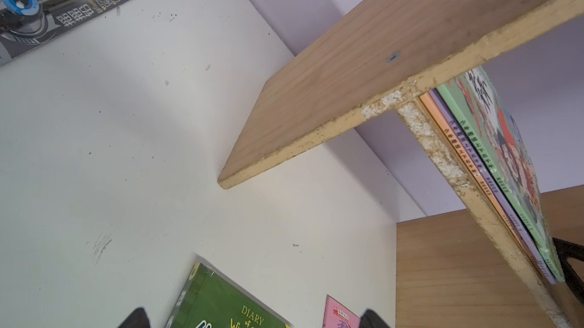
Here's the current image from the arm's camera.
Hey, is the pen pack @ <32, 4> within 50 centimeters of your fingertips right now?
Yes
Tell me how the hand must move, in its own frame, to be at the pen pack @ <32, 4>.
Left by 20.2 centimeters, up by 8.9 centimeters, forward by 22.8 centimeters
